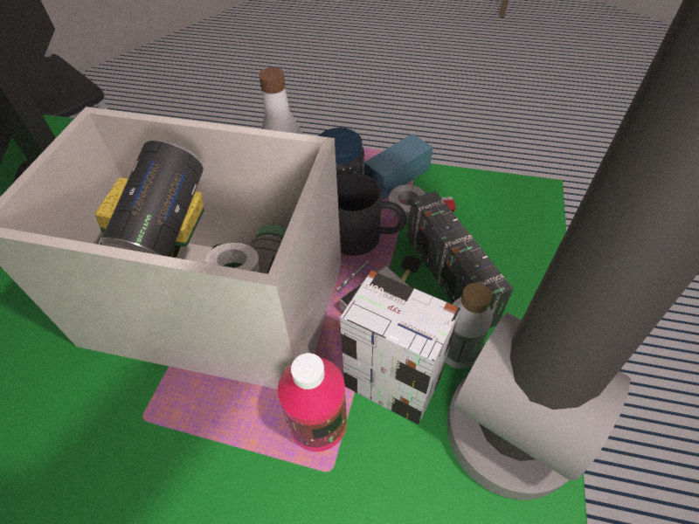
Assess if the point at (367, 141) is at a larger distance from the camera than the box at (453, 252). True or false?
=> true
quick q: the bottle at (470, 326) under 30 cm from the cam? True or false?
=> false
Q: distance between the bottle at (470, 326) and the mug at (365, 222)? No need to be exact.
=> 21 cm
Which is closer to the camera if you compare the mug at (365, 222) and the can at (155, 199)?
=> the can
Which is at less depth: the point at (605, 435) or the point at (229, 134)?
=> the point at (605, 435)
